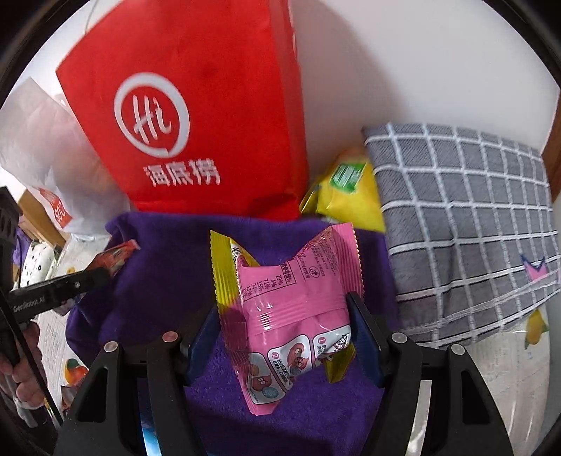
The yellow snack pouch at (x=350, y=196) has a depth from the camera of 19.9 cm.
The z-distance from the camera to the grey checked cloth at (x=462, y=217) is 16.3 cm.
Along the camera's viewing axis, the red paper bag at (x=196, y=115) is 13.1 cm out.
Relative to the camera, the pink packet at (x=294, y=301) sits at a depth of 8.0 cm.
Between the yellow-edged wrapper at (x=219, y=266) and point (x=290, y=360), the nearer to the camera turns out to be point (x=290, y=360).
The distance from the camera to point (x=267, y=241) is 21.0 cm.
